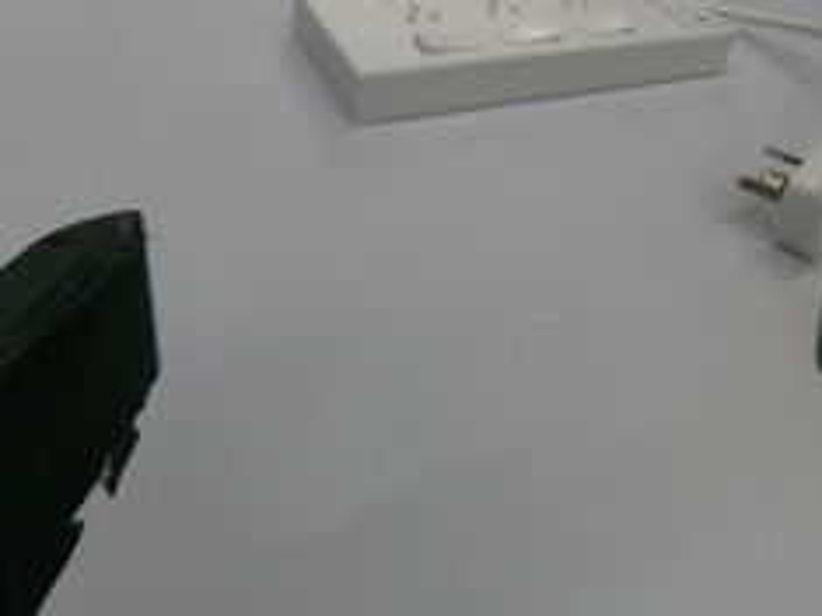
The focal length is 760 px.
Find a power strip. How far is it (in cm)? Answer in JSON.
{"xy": [435, 47], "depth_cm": 33.0}
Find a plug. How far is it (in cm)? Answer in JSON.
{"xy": [809, 187], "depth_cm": 26.9}
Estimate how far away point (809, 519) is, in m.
0.201
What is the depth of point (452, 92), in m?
0.336
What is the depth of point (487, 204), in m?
0.293
